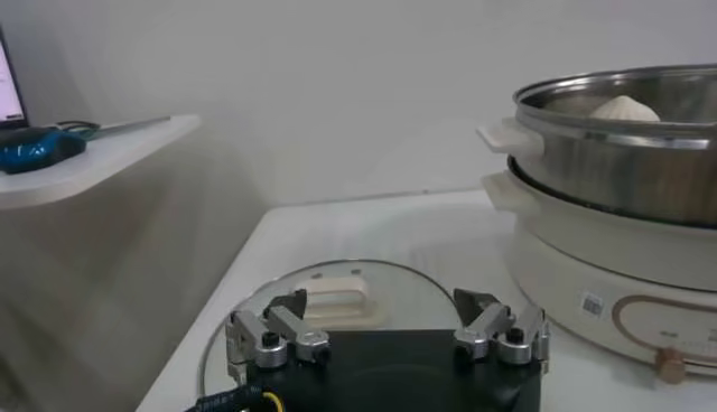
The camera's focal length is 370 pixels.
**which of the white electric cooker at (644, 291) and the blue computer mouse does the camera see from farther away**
The blue computer mouse is the more distant one.

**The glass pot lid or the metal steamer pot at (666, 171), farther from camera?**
The glass pot lid is more distant.

